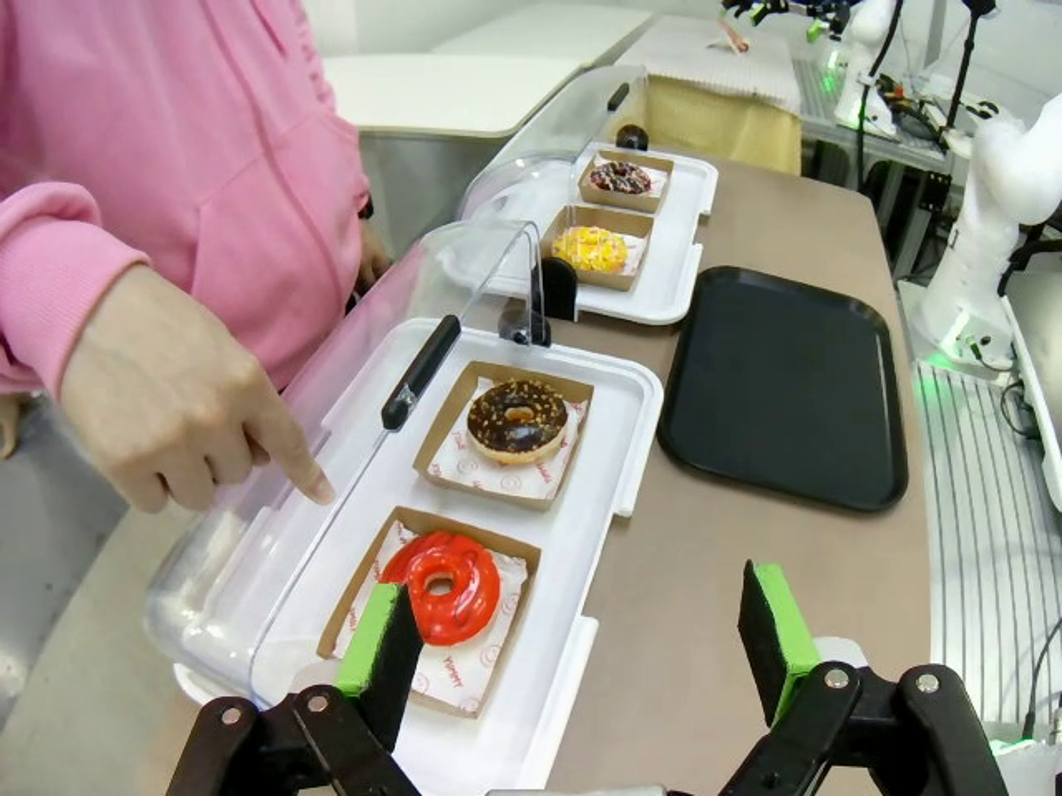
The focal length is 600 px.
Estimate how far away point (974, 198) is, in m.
0.724
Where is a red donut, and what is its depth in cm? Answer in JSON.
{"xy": [452, 617], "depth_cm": 41.6}
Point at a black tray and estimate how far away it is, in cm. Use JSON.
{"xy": [784, 398], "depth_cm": 61.0}
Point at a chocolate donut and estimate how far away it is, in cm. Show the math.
Location: (518, 418)
Edges: (468, 422), (566, 422)
Apparent span = 566 - 468 = 98 px
Physical span ≈ 9.0 cm
Distance = focal length * physical span / apparent span = 600 * 9.0 / 98 = 55.1 cm
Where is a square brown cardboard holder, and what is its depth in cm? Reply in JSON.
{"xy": [573, 390], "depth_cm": 59.3}
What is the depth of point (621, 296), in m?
0.717
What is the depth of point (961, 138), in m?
1.444
